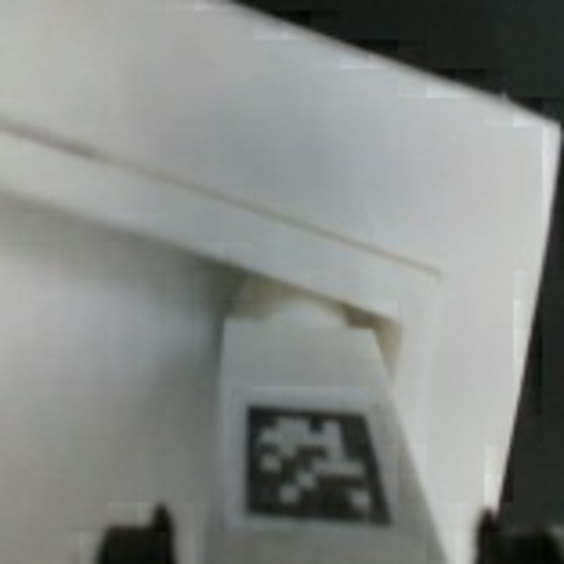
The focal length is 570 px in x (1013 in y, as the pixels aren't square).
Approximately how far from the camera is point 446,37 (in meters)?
0.137

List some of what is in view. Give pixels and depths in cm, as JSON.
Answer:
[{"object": "tabletop", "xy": [95, 301], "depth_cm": 14.1}]

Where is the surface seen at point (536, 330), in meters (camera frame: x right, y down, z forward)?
(0.067, 0.007, 0.149)

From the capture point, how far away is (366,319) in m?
0.118

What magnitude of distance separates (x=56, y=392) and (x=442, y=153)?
9.9 centimetres

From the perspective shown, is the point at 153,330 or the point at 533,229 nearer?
the point at 533,229

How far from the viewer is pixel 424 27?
136 millimetres

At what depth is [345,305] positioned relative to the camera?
0.118m

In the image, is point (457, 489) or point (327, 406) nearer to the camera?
point (327, 406)

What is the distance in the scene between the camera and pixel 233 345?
0.320 ft

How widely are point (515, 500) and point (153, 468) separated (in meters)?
0.097

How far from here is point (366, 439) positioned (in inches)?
3.21

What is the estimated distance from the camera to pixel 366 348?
11.2 centimetres

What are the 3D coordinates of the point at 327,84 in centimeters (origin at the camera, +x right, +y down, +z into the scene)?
(0.9, -2.1, 10.9)

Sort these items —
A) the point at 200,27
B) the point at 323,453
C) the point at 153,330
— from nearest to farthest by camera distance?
the point at 323,453 < the point at 200,27 < the point at 153,330

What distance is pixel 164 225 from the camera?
112 millimetres

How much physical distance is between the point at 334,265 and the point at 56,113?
0.184 feet
